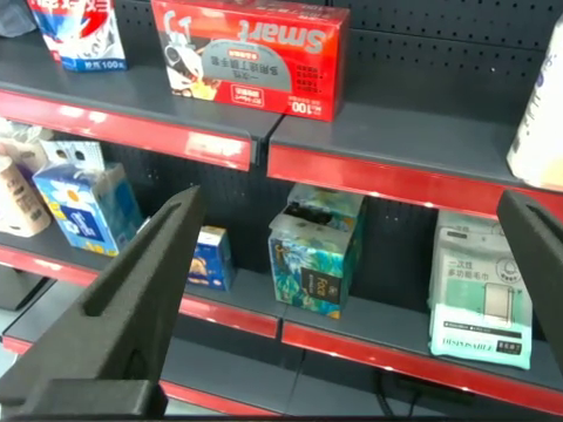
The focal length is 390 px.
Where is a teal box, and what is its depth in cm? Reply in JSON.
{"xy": [88, 197], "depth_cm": 66.7}
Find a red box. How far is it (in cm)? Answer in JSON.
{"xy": [256, 50], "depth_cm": 45.7}
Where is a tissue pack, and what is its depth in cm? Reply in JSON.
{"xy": [211, 269], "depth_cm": 68.2}
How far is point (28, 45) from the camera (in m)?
0.623
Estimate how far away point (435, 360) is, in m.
0.660
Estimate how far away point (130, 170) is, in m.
0.867
